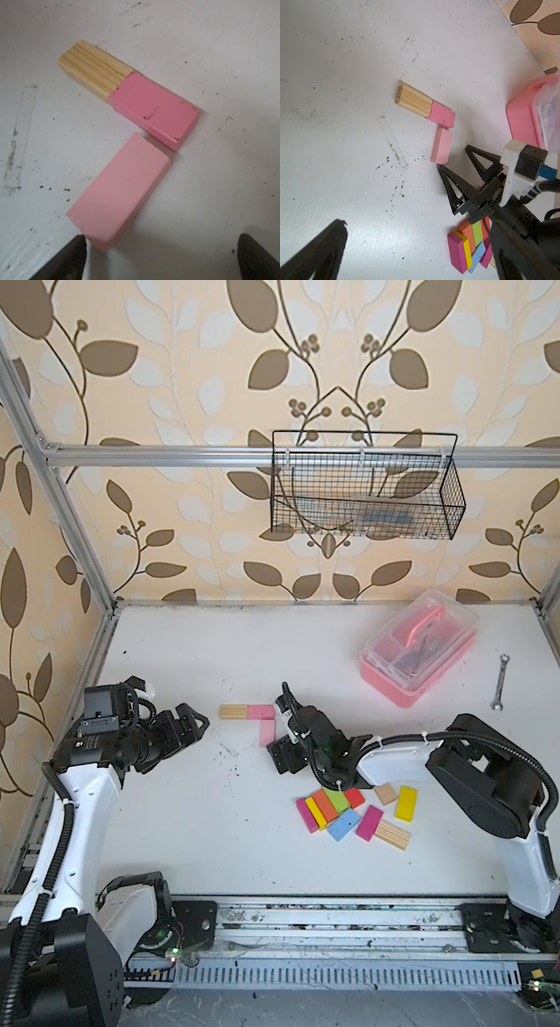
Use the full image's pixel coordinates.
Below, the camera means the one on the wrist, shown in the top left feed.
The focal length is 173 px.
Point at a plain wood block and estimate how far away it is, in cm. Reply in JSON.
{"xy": [95, 68], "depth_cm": 14.0}
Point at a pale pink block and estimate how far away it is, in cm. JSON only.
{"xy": [120, 188], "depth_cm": 10.5}
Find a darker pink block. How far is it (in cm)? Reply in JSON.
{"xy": [154, 113], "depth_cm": 12.2}
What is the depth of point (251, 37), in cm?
16.5
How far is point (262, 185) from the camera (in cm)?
11.3
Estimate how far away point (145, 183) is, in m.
0.105
